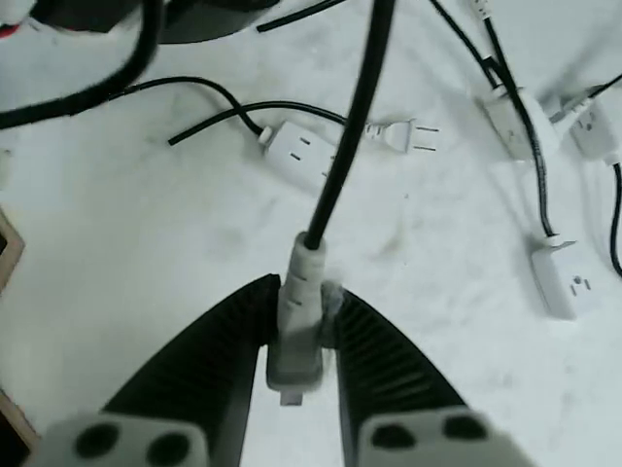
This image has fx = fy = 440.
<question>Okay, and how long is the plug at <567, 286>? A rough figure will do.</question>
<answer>Roughly 5 cm at its longest.</answer>
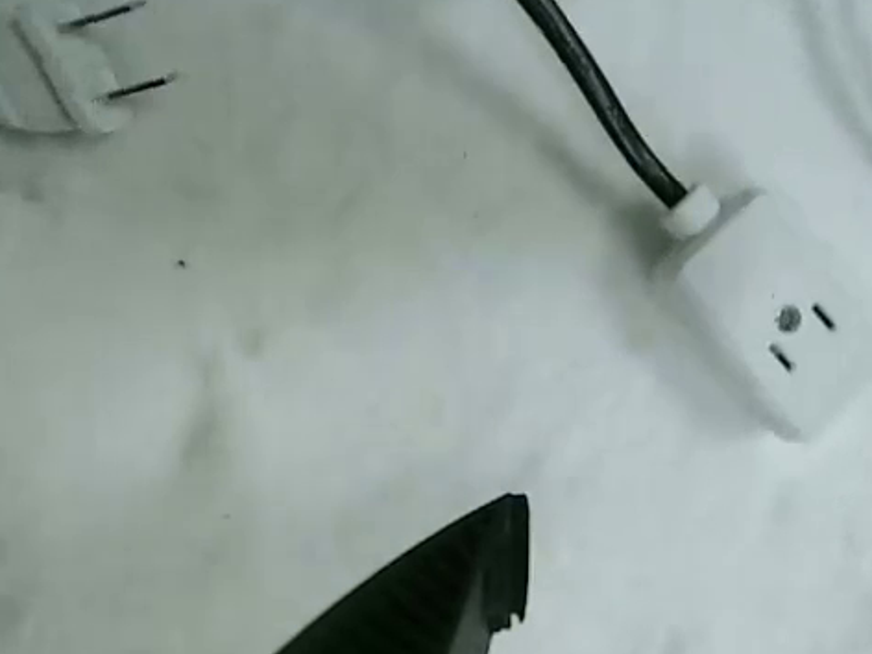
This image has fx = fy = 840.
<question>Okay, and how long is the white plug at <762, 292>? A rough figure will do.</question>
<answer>Roughly 5 cm at its longest.</answer>
